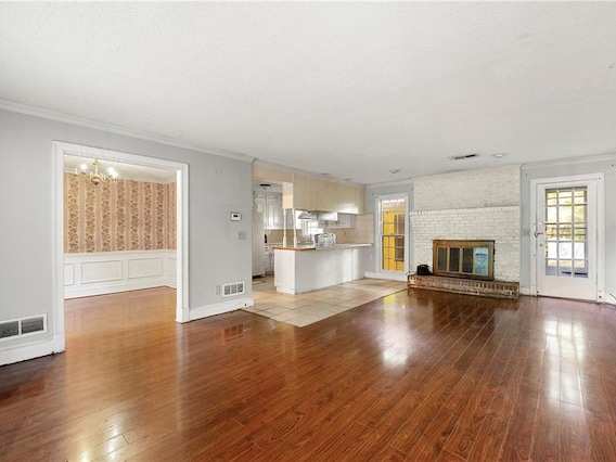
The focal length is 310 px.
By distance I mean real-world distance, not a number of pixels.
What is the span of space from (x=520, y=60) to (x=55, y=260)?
456 cm

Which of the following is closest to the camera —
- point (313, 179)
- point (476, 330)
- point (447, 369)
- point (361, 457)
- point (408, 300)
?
point (361, 457)

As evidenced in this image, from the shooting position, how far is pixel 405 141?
4255mm

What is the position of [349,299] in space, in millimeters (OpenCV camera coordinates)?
(757, 1243, 5535)

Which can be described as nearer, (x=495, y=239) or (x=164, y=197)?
(x=495, y=239)

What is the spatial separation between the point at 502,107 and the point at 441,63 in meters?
1.27

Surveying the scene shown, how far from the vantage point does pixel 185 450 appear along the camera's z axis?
5.80ft

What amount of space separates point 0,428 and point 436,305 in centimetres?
517

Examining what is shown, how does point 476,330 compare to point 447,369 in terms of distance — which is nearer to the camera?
point 447,369

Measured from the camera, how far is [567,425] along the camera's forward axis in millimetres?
1942

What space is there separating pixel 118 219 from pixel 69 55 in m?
5.11

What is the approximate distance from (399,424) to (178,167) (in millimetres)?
3904

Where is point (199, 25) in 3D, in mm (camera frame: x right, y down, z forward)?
(-645, -1218, 1831)

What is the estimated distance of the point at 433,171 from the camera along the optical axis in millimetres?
6416

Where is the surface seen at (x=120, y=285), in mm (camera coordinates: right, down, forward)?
(-3886, 1140, 6439)

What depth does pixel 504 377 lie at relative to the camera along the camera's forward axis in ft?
8.50

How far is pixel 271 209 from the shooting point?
8895 millimetres

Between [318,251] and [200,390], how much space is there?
4296 millimetres

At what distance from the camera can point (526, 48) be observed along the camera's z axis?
203 cm

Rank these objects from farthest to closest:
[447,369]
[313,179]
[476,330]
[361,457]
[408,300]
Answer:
[313,179] > [408,300] > [476,330] > [447,369] > [361,457]

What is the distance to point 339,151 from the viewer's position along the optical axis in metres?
4.78

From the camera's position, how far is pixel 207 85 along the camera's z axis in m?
2.60

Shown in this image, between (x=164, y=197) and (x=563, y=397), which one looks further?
(x=164, y=197)
